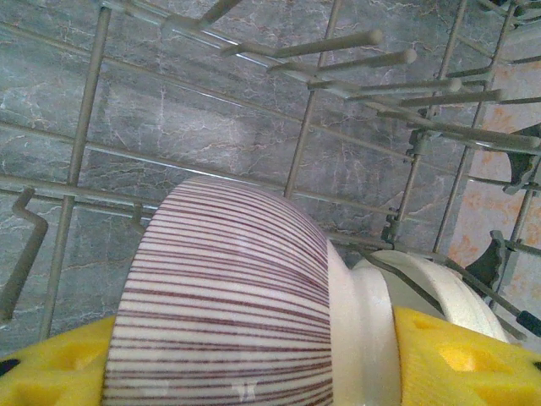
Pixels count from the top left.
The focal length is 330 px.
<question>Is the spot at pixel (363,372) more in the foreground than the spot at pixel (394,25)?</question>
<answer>Yes.</answer>
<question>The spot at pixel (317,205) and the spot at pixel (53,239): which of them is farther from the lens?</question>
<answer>The spot at pixel (317,205).</answer>
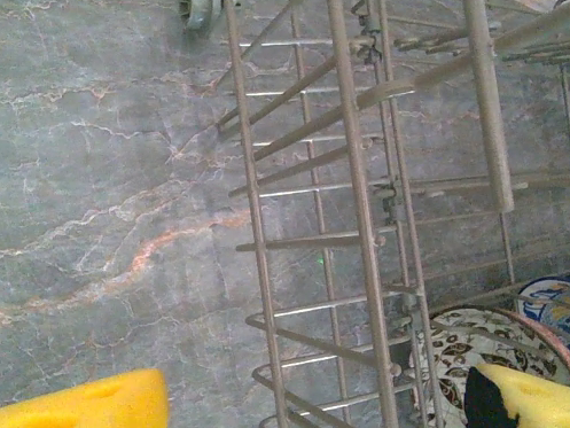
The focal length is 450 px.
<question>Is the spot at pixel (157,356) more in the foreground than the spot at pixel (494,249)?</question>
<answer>Yes.</answer>
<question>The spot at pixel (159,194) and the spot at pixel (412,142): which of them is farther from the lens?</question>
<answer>The spot at pixel (412,142).</answer>
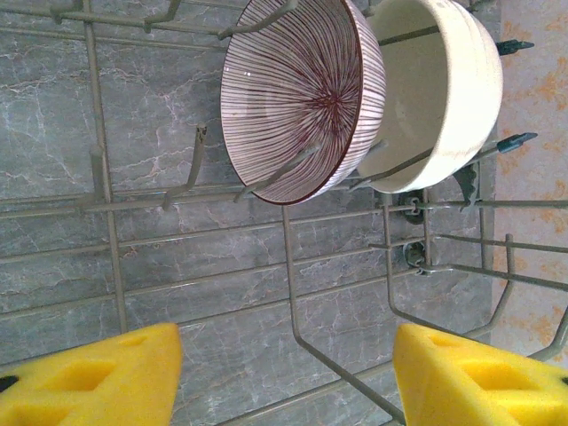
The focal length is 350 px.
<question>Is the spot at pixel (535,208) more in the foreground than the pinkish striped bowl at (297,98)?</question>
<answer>No.</answer>
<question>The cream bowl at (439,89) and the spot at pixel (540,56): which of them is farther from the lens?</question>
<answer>The spot at pixel (540,56).</answer>
